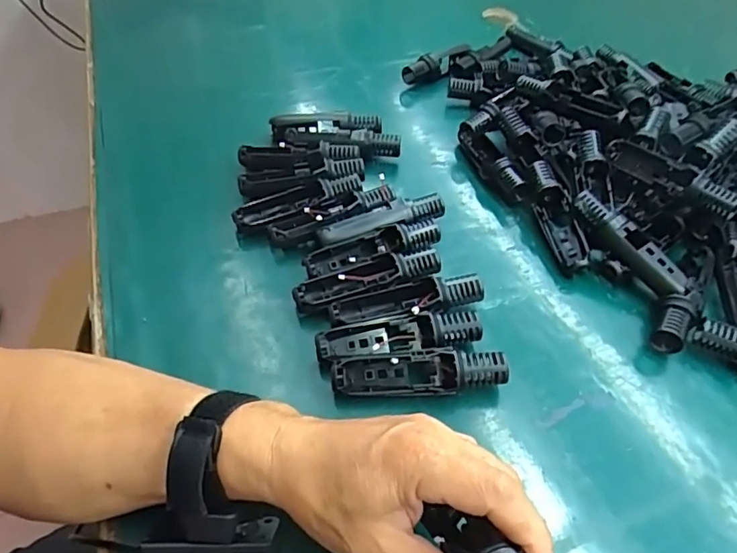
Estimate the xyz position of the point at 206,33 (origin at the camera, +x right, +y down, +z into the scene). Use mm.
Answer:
(-372, -558, 1219)

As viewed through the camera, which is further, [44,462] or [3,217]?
[3,217]

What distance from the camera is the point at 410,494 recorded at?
24.5cm

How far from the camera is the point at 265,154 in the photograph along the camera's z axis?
1.776 feet

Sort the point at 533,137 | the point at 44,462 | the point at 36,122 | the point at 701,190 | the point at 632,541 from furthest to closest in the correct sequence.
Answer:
the point at 36,122, the point at 533,137, the point at 701,190, the point at 632,541, the point at 44,462

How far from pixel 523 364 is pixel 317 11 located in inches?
45.00

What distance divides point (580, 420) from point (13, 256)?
1.749 m

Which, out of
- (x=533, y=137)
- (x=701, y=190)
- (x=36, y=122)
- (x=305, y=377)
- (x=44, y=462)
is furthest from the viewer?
(x=36, y=122)

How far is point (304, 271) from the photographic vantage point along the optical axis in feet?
1.496

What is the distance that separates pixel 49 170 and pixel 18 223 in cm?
20.5

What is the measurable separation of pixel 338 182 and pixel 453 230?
4.63 inches

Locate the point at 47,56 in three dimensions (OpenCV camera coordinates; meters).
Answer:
(-0.783, -0.537, 1.297)

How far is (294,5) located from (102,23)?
0.410 metres

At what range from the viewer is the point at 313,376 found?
0.401 metres

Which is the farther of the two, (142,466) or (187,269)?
(187,269)

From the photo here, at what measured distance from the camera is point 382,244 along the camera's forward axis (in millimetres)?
471

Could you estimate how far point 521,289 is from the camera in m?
0.449

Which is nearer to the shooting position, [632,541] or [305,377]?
[632,541]

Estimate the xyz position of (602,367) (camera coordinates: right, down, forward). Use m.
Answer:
(0.176, 0.068, 0.400)

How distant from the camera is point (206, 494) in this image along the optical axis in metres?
0.274

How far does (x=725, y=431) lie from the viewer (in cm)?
37.2

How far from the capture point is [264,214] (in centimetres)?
49.7

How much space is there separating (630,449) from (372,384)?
179 millimetres
